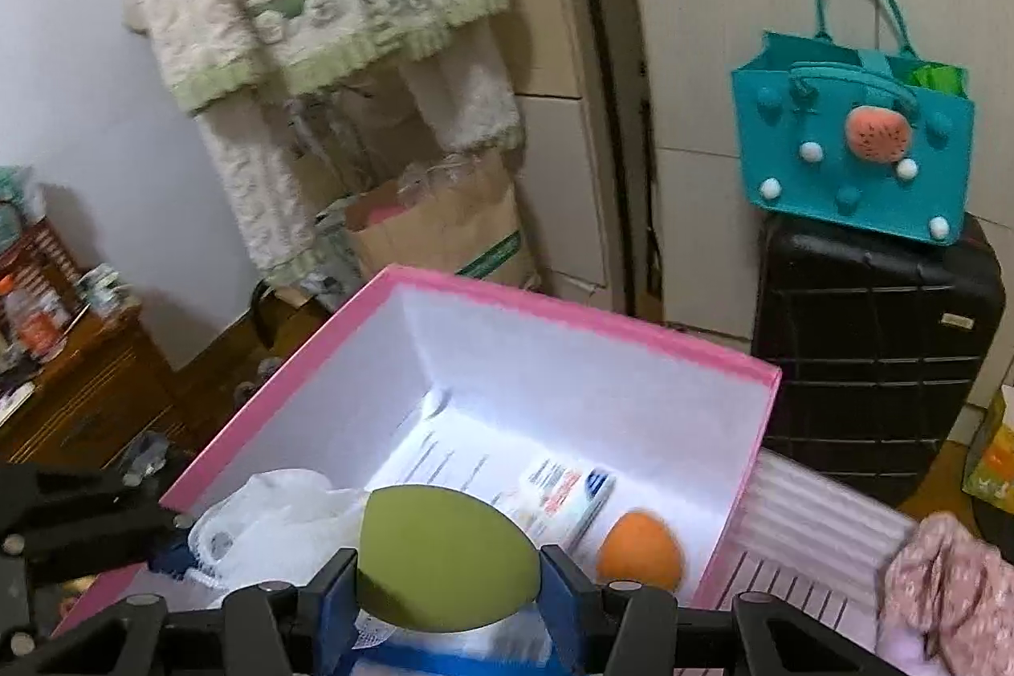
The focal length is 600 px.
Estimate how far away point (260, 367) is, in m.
1.43
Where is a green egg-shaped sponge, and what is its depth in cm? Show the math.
Pixel: (443, 560)
Endpoints: (446, 631), (452, 491)
Span in pixels = √((452 - 446)² + (631 - 491)²) = 140 px
True span ≈ 3.6 cm
Depth = focal length × true span / span in pixels = 600 × 3.6 / 140 = 15.4 cm
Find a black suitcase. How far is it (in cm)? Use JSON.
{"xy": [876, 329], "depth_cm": 60.3}
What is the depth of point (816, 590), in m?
0.24
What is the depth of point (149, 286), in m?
1.27
